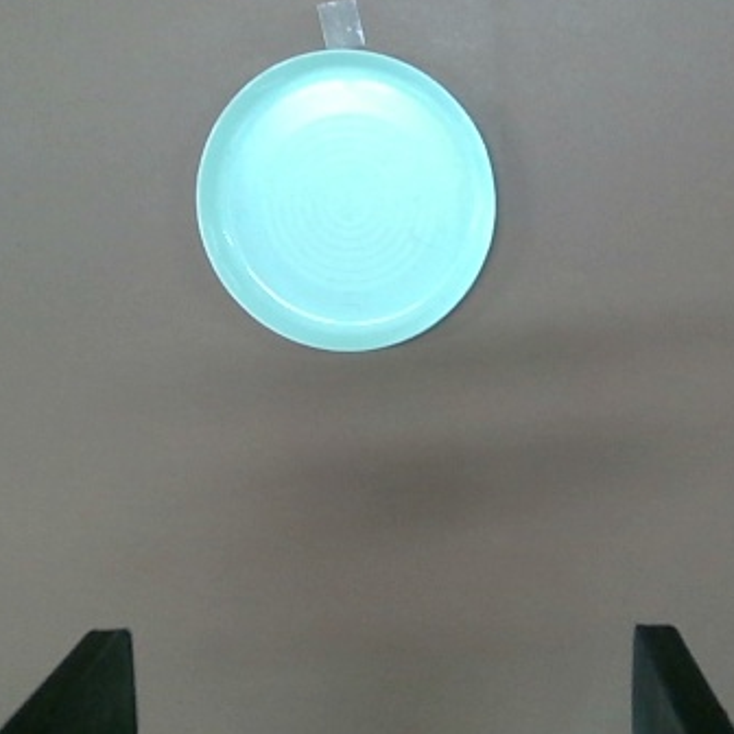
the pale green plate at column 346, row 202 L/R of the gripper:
left
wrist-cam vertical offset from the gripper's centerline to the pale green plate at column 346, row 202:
up by 107 mm
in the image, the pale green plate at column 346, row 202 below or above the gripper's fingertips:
above
